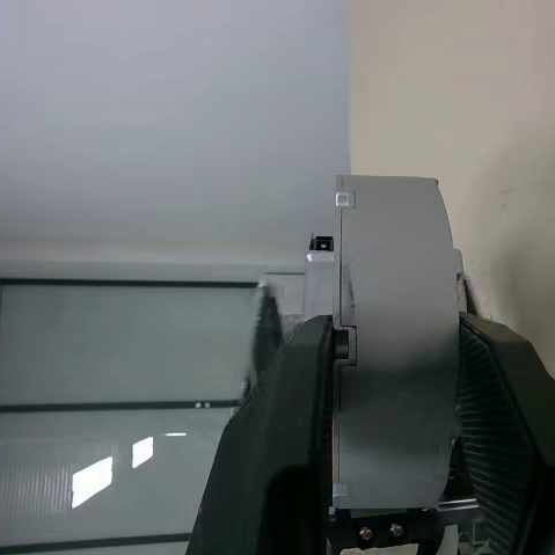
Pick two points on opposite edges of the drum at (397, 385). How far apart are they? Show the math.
Actual span ≈ 7.5 cm
Edge pixels: (394, 508), (403, 177)
Span in pixels = √((403 - 394)² + (508 - 177)²) = 331 px
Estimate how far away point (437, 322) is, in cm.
8.7
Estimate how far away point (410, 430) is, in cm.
9.1
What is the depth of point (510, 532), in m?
0.070
